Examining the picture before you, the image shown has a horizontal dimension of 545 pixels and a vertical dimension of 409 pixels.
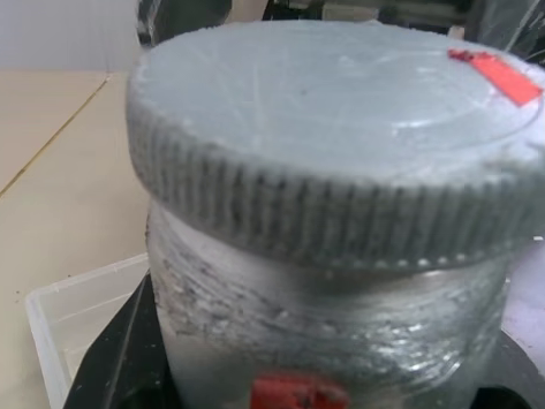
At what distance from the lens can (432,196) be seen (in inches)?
1.92

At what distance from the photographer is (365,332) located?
5.3 centimetres

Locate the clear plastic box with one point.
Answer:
(75,328)

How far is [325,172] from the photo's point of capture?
4.8 cm

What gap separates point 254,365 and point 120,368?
20mm

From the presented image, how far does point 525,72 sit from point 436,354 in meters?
0.041

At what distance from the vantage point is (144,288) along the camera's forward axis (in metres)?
0.076

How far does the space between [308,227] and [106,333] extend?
1.49 inches

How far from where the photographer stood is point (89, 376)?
59mm

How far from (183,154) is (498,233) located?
3.6cm

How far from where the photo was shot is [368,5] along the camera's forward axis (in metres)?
0.123

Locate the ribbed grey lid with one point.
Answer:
(358, 150)

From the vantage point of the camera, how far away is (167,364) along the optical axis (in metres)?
0.061

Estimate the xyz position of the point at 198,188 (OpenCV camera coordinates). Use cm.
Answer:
(-0.8, -0.2, 5.2)

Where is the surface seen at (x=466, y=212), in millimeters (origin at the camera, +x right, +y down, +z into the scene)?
(21, 1, 50)

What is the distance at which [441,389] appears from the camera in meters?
0.056
